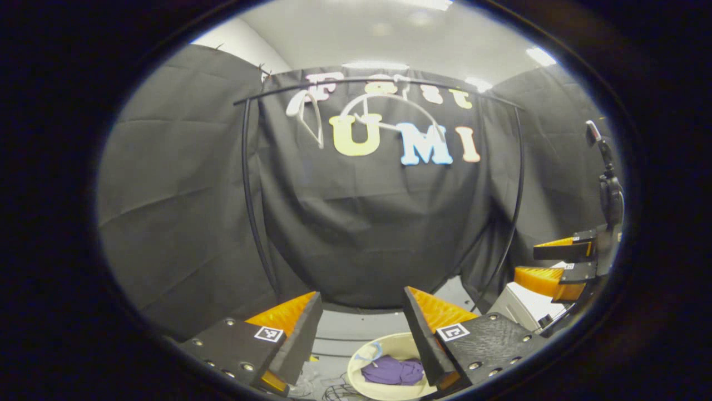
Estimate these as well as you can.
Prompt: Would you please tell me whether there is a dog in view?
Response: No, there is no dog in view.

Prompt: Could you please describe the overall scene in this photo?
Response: This is a fisheye view of an area enclosed by black fabric, with large colourful letters hung at the back and ceiling lights above. Two black and orange gripper jaws reach in from the bottom, near a pale round container with purple fabric inside. More black and orange parts and a white box-like object are at the right.

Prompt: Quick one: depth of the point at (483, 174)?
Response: Roughly 106.3cm from the viewpoint.

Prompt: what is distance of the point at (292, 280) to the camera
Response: The camera is 116.0cm from the point at (292, 280).

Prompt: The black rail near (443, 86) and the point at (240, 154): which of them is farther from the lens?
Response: It would be the point at (240, 154).

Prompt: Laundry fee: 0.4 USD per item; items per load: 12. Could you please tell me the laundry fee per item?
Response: 0.4 USD per item.

